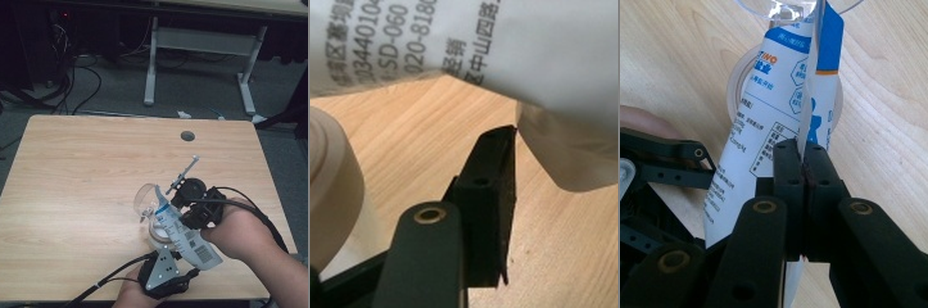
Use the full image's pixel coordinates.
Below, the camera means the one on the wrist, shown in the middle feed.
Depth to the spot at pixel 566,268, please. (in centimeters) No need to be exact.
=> 17 centimeters, roughly.
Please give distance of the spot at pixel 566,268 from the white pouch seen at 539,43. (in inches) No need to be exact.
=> Roughly 5 inches in a straight line.
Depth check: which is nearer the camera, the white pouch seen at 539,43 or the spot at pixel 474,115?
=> The white pouch seen at 539,43, I think.
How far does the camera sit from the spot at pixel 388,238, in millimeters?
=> 200 millimeters, roughly.
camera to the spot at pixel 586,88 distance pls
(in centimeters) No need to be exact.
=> About 6 centimeters.
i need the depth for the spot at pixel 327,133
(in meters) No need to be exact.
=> Roughly 0.11 meters.
